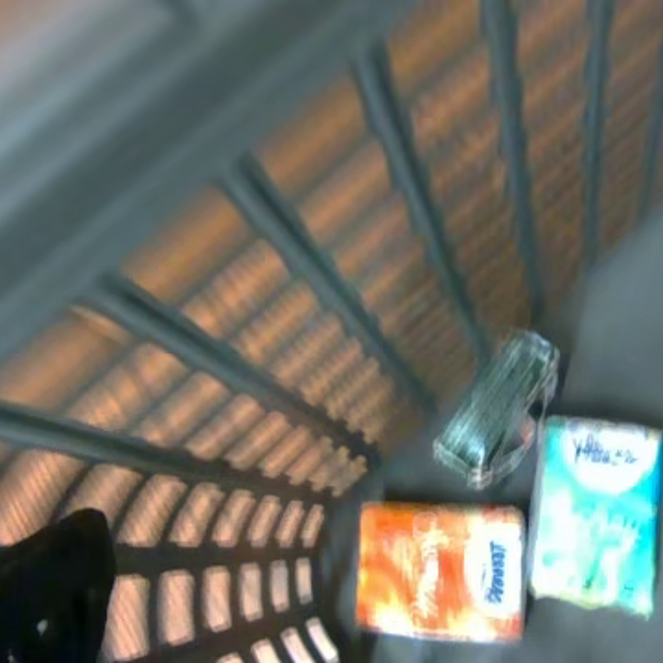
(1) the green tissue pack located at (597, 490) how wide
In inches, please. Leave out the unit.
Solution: 1.9
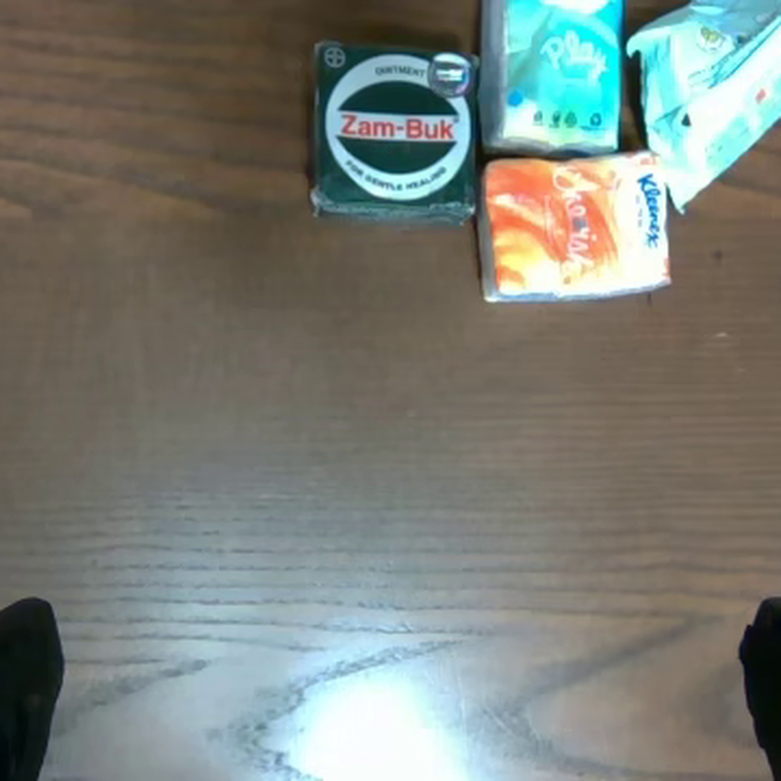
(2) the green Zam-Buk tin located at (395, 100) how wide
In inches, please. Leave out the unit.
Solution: 2.4
